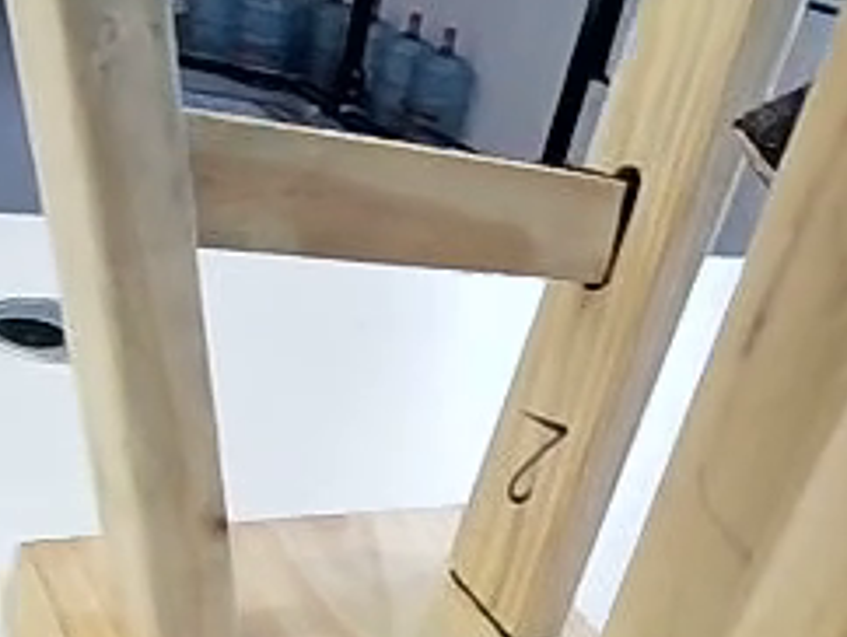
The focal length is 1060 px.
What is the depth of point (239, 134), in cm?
19.6
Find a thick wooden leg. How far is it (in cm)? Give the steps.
Location: (117, 134)
Edge pixels: (34, 135), (180, 116)
Apparent span = √((180 − 34)² + (135 − 116)²) = 147 px
Real span ≈ 2.4 cm
Depth = focal length × real span ÷ apparent span = 1060 × 2.4 ÷ 147 = 17.3 cm
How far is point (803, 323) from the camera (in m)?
0.084
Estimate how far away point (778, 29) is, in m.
0.225
